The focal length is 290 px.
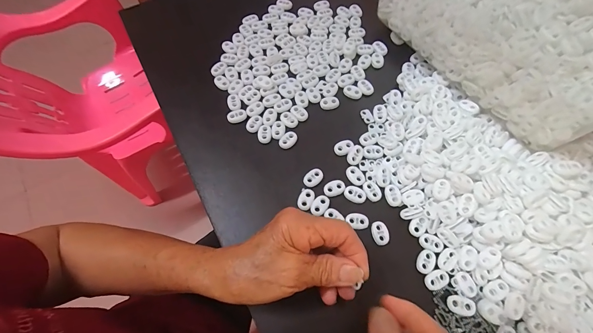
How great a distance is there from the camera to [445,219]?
277mm

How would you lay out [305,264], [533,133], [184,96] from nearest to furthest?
1. [305,264]
2. [533,133]
3. [184,96]

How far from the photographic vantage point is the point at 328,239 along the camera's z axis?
8.45 inches

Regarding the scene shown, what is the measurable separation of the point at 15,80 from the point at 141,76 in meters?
0.32

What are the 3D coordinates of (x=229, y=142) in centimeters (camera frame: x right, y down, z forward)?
(-7.6, -2.7, 32.8)

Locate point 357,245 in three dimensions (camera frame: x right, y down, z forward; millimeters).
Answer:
(48, 61, 223)

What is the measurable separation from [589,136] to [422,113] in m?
0.18

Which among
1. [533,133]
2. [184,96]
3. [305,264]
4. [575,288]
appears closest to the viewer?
[305,264]

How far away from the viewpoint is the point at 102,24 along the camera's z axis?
917 millimetres

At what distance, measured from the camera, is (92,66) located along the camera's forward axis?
990 millimetres

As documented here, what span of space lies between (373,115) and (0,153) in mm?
682

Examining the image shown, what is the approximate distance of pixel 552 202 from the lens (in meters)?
0.26

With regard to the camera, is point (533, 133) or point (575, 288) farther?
point (533, 133)

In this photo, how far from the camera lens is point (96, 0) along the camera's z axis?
2.813 feet

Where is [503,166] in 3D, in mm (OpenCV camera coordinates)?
(195, 0, 272)

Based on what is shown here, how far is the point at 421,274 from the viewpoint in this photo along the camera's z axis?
270mm

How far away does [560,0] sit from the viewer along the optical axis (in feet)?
0.97

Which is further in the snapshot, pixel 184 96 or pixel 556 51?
pixel 184 96

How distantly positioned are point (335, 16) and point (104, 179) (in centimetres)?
171.7

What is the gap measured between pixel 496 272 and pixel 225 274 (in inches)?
9.24

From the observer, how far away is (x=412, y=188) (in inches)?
11.52

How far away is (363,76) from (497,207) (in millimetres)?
205

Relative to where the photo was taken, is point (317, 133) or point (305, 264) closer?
point (305, 264)
